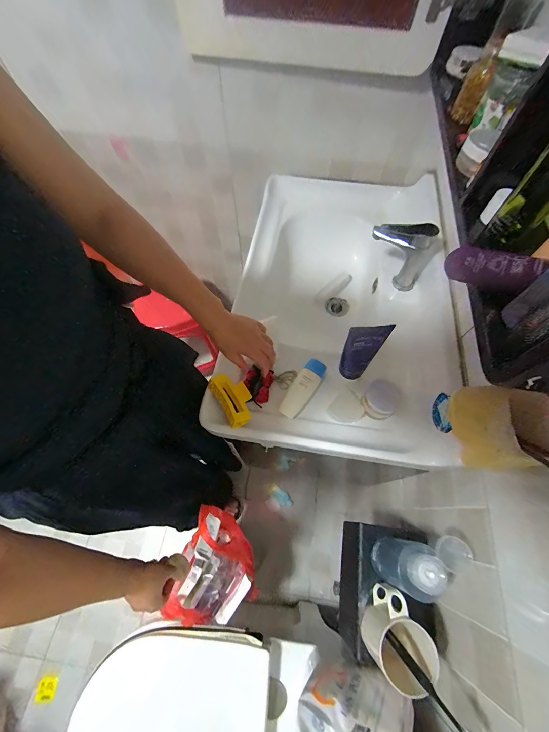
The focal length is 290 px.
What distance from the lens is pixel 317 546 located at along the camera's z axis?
1.10m

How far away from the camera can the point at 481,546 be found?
1.411 feet

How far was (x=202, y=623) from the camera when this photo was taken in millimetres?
724

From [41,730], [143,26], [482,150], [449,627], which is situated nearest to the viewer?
[482,150]

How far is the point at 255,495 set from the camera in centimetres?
119.1

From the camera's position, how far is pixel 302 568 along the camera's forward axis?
106.5 centimetres

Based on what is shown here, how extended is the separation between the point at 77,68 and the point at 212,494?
1276 mm

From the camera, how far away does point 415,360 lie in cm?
61.4

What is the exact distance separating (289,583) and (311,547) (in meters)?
0.14

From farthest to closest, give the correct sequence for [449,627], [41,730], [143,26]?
[41,730]
[143,26]
[449,627]

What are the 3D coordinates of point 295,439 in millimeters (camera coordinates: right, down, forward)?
(38, 135, 525)

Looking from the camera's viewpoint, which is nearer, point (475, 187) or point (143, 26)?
point (475, 187)

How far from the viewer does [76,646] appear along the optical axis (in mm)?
912

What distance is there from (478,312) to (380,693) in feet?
1.81

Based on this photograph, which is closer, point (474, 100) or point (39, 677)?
point (474, 100)

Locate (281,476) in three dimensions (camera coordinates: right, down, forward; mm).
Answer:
(31, 465, 1210)

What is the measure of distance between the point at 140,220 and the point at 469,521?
66.9 centimetres

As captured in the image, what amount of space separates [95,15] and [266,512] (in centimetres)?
153.2

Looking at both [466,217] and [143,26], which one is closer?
[466,217]

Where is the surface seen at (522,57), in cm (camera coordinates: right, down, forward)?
(31.4, -39.0, 36.3)

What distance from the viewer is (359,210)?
0.82 m

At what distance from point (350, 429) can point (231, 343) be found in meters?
0.28

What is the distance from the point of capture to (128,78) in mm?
741
